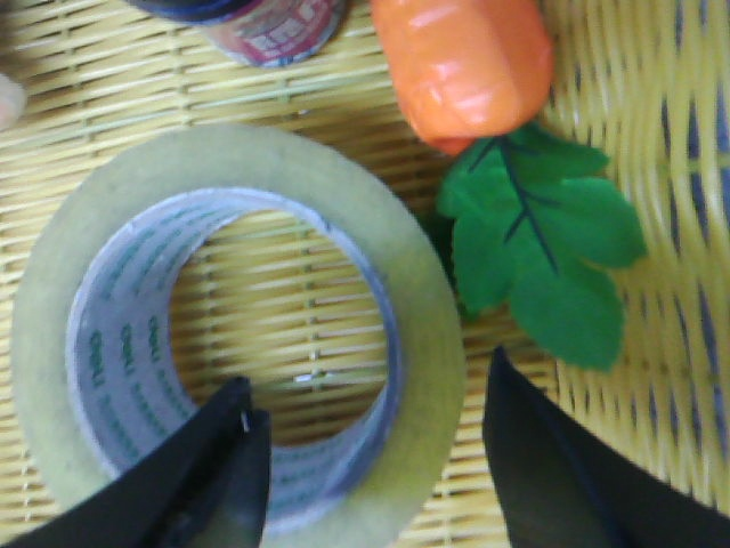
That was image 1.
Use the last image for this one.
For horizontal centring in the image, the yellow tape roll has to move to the right.
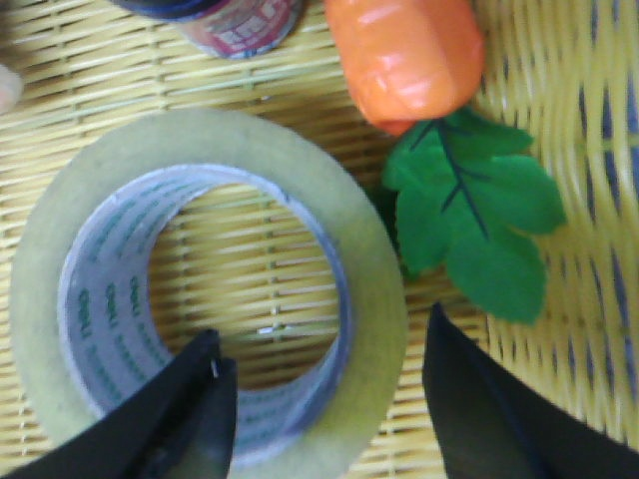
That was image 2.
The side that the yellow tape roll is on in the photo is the left.
